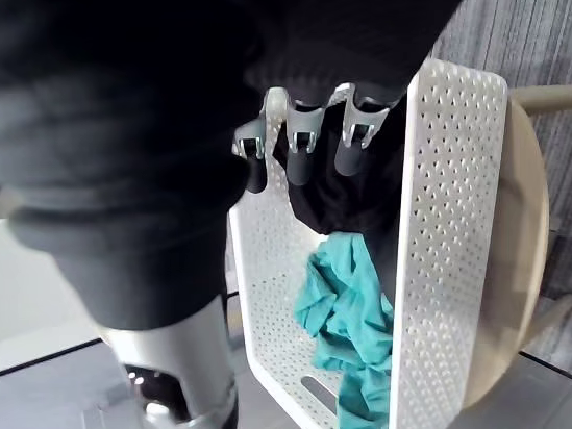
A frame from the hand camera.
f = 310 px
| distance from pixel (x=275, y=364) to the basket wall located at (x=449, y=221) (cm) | 33.3 |
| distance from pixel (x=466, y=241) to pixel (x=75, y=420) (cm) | 72.7 |
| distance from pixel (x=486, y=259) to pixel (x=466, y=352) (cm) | 8.4 |
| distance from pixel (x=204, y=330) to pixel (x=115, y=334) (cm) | 1.6 |
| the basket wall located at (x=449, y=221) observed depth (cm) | 22.5 |
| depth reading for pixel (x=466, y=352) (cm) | 27.3 |
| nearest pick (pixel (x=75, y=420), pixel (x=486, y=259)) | pixel (x=486, y=259) |
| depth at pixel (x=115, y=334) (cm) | 5.8 |
